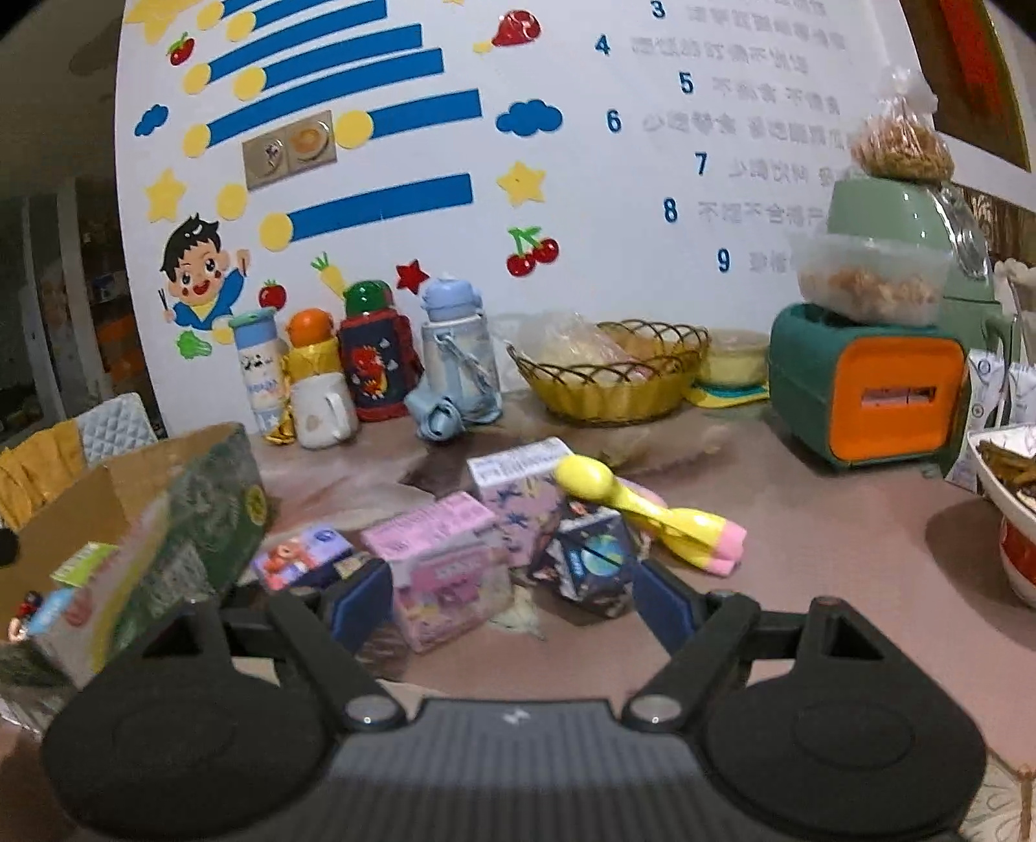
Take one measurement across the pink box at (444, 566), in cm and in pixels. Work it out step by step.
Physical size ≈ 8.0 cm
Opposite edges: (420, 508), (470, 628)
Size in pixels = sqrt((470 - 420)^2 + (628 - 508)^2) = 130 px
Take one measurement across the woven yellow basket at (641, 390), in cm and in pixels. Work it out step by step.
Physical size ≈ 20.4 cm
Opposite edges: (526, 381), (699, 366)
Size in pixels = sqrt((699 - 526)^2 + (381 - 366)^2) = 174 px
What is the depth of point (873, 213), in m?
0.42
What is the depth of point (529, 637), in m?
0.27
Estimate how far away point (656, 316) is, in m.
0.70
